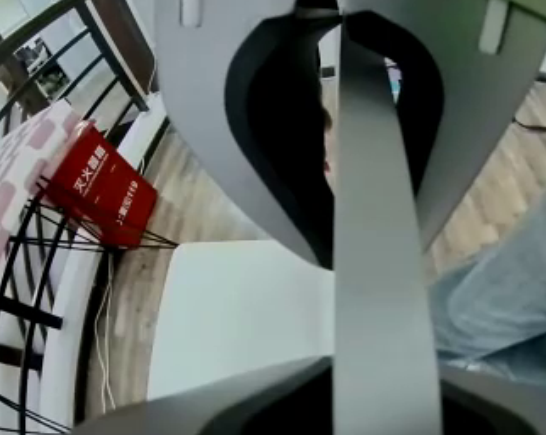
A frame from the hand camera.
From this vantage point, how far off is the point near (x=375, y=271)?

5.5 centimeters

How far does the surface at (x=124, y=126) lie from the point of view of this shot?

182.1 centimeters

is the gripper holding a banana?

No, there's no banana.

The surface at (x=482, y=379) and the surface at (x=146, y=329): how much farther off is the second one?

95.5 centimeters

depth from camera for the surface at (x=177, y=237)

119.3 centimeters

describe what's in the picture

A grey gripper with black inner edges is above a white surface and a wood-look floor, with a red box with white Chinese writing by a black railing on the left and someone's blue jeans on the right.

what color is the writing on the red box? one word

White

